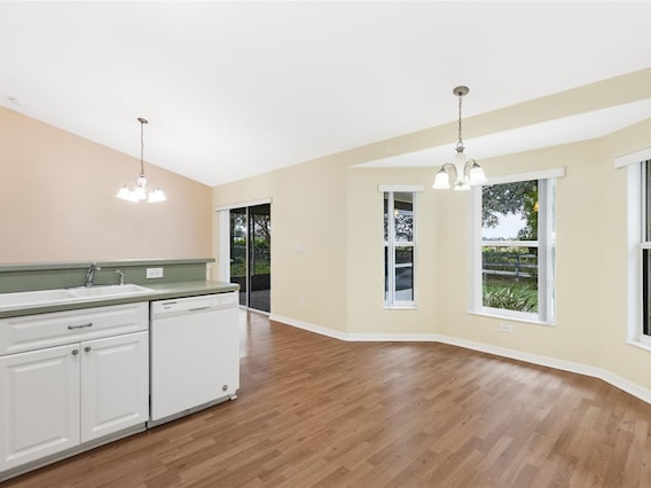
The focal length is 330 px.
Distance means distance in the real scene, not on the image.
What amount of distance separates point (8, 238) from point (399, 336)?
5694 mm

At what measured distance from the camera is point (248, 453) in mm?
2032

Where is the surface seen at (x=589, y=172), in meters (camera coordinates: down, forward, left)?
(-0.69, 3.24, -2.55)

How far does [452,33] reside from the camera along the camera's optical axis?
222 centimetres

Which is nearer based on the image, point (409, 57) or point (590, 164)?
point (409, 57)

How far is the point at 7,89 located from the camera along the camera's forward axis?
4.23 metres

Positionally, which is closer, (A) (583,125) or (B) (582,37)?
(B) (582,37)

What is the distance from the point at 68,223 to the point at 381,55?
544 cm

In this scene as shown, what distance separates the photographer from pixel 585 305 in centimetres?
330

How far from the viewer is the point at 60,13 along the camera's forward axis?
2590 millimetres

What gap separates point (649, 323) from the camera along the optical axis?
2893 millimetres

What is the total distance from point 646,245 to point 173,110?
194 inches

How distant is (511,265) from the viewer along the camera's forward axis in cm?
390

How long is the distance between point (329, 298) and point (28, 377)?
10.8 ft

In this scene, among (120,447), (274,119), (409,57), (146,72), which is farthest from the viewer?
(274,119)

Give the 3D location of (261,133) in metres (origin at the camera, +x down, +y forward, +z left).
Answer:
(-1.39, 4.22, 0.80)

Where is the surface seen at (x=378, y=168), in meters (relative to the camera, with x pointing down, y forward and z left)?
(-0.98, 4.35, -0.69)

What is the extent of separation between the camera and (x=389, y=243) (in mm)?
4472

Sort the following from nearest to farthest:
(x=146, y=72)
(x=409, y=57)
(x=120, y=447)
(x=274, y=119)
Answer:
(x=120, y=447), (x=409, y=57), (x=146, y=72), (x=274, y=119)

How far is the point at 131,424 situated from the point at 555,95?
3921 mm

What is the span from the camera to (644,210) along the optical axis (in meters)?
2.93

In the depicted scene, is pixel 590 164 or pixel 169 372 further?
pixel 590 164

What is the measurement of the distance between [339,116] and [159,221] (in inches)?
174
